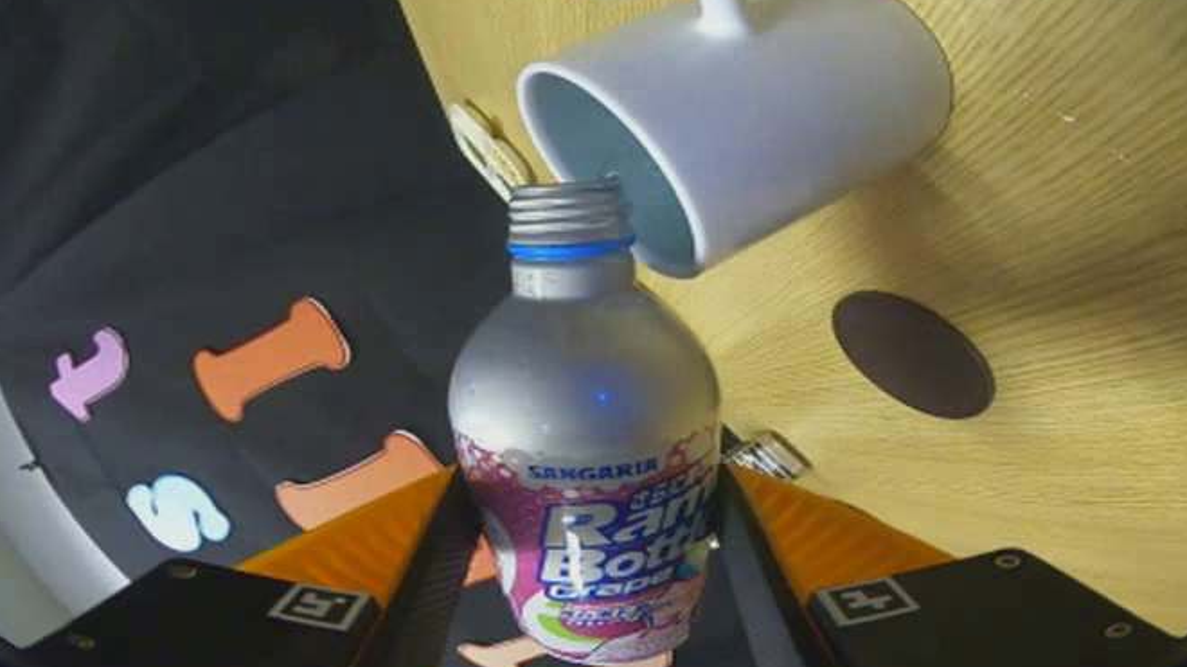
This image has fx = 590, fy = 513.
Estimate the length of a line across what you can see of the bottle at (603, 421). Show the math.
Physical size: about 5.4 cm
Edges: (452, 421), (716, 421)
Size in pixels = 716 - 452 = 264 px
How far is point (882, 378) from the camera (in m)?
0.25
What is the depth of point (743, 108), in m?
0.10
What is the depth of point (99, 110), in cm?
59.3
